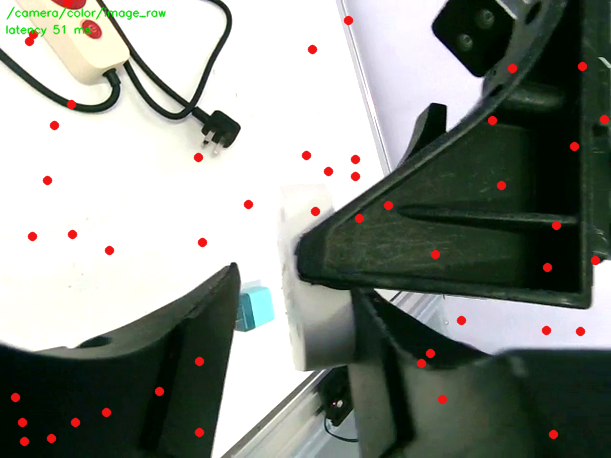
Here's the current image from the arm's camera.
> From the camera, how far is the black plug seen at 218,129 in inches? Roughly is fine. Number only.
16
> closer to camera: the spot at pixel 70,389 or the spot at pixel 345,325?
spot at pixel 70,389
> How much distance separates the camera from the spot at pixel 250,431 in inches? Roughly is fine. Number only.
17
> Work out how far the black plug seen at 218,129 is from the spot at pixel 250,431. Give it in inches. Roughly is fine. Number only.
14
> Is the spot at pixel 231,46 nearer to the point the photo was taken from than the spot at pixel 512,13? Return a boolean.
False
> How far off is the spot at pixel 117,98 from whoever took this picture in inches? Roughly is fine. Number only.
14
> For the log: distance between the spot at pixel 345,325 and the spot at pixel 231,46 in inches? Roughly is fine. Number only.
17
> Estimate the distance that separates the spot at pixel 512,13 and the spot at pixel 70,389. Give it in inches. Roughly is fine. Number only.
8
